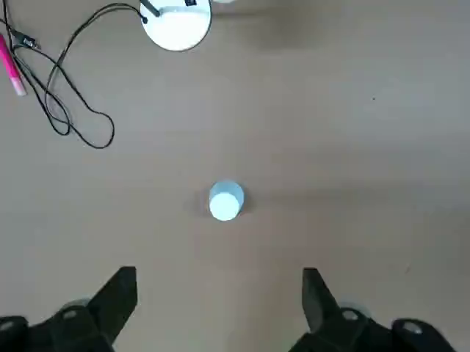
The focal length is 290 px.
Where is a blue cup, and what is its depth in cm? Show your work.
Pixel: (225, 202)
Endpoints: (208, 200), (244, 200)
Apparent size = 244 - 208 = 36 px
True size ≈ 7.4 cm
Depth = focal length · true size / apparent size = 290 · 7.4 / 36 = 59.6 cm
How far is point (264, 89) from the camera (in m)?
0.59
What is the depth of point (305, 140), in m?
0.61
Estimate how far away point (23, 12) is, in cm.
57.7
